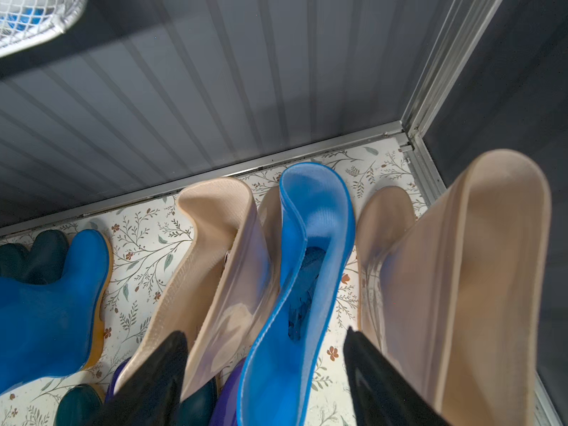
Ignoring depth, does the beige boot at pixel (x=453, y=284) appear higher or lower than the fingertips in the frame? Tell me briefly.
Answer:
In the frame, the beige boot at pixel (x=453, y=284) appears higher than the fingertips.
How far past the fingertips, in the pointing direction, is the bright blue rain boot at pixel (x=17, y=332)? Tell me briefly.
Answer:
I'd say 14.3 centimeters.
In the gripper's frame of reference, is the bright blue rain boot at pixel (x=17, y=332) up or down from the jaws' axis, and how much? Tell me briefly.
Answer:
Go 18.2 centimeters down.
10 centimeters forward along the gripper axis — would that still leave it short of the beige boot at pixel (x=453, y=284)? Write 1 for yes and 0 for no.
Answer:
0
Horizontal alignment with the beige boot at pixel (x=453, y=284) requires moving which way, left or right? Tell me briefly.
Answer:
Right, I think.
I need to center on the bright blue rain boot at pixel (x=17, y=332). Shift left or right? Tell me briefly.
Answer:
I'd say left.
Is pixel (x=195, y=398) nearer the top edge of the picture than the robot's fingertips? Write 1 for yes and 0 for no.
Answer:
0.
